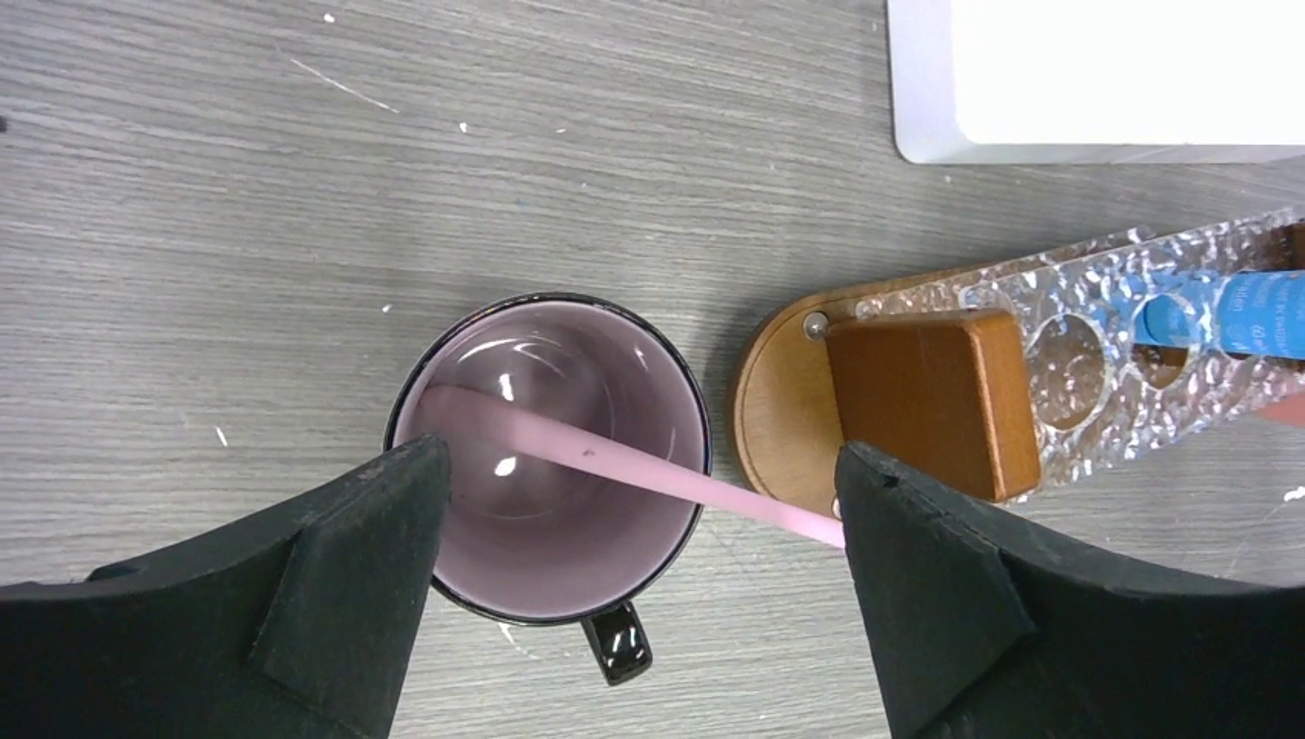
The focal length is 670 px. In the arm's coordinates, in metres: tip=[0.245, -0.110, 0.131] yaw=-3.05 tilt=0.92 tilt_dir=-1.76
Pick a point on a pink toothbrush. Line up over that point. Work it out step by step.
Pink toothbrush: at (477, 414)
Spot straight below the gripper: (583, 432)
Error right in the picture ≈ -0.029 m
Error up in the picture ≈ 0.005 m
Picture right, in the arm's axes = (cos(yaw), sin(yaw)) = (cos(-3.05), sin(-3.05)) = (-0.996, -0.091)
Picture up, in the arm's axes = (-sin(yaw), cos(yaw)) = (0.091, -0.996)
Move = error right × picture right + error up × picture up = -0.029 × (-0.996, -0.091) + 0.005 × (0.091, -0.996) = (0.029, -0.002) m
New position = tip + move = (0.245, -0.110) + (0.029, -0.002) = (0.274, -0.112) m
Length of the move = √(0.029² + (-0.002)²) = 0.029 m
Lined up already (within 0.02 m)? 0.029 ≥ 0.02, so no
